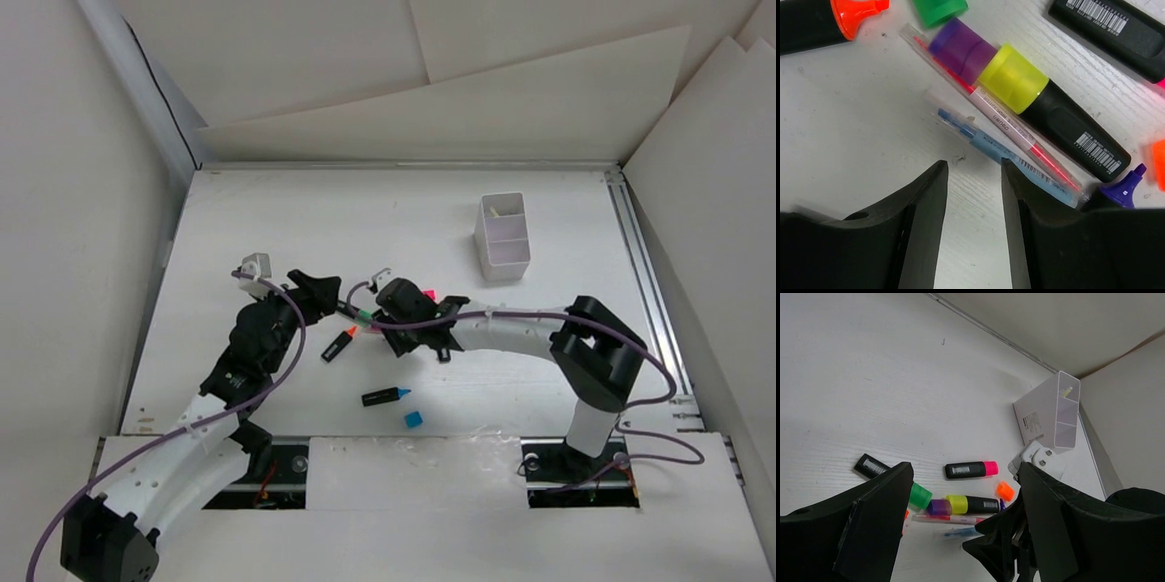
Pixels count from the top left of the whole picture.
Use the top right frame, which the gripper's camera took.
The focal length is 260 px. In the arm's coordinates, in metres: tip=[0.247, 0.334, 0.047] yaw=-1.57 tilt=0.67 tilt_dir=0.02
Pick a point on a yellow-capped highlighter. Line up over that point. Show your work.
Yellow-capped highlighter: at (1052, 111)
Going straight down, the gripper lands at: (976, 153)
Gap right in the image ≈ 0.044 m
Gap up in the image ≈ 0.029 m
Image right, in the arm's axes = (cos(yaw), sin(yaw)) = (cos(-1.57), sin(-1.57)) = (0.001, -1.000)
Image up, in the arm's axes = (-sin(yaw), cos(yaw)) = (1.000, 0.001)
Move = gap right · image right + gap up · image up = 0.044 · (0.001, -1.000) + 0.029 · (1.000, 0.001) = (0.029, -0.044) m
New position = tip + move = (0.247, 0.334) + (0.029, -0.044) = (0.276, 0.290) m
Length of the move = √(0.029² + (-0.044)²) = 0.053 m
Already lined up (within 0.02 m)? 0.053 ≥ 0.02, so no
